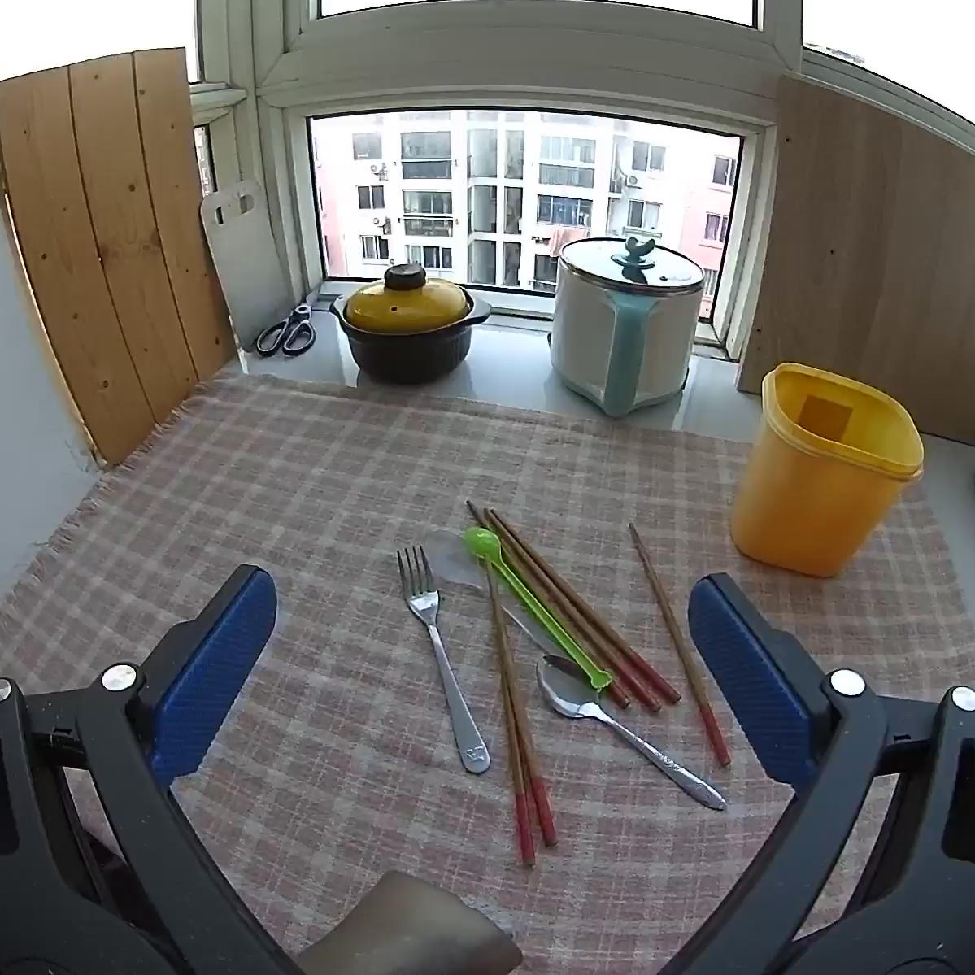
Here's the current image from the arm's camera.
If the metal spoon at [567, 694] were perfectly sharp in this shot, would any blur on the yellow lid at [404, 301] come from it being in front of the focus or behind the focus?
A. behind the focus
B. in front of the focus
A. behind the focus
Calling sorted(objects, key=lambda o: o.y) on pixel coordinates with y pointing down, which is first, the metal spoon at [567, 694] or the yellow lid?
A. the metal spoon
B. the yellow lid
B. the yellow lid
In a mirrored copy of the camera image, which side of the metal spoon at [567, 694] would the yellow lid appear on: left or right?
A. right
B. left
A. right
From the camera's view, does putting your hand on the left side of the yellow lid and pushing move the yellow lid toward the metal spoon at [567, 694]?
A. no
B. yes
B. yes
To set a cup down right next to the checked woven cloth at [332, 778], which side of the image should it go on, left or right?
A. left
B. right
A. left
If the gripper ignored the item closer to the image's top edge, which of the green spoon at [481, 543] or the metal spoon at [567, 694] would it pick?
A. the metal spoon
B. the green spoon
A. the metal spoon
